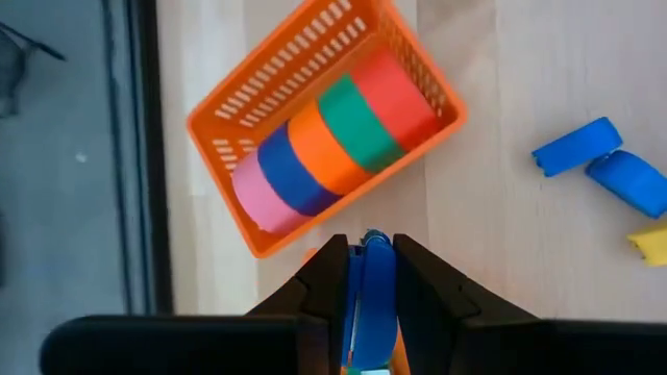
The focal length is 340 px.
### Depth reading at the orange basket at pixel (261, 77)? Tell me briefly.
0.229m.

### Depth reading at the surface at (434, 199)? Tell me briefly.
0.230m.

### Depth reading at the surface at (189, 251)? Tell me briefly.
0.317m.

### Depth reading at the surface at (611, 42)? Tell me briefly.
0.190m.

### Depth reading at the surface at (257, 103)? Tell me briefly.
0.249m.

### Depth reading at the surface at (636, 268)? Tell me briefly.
0.189m.

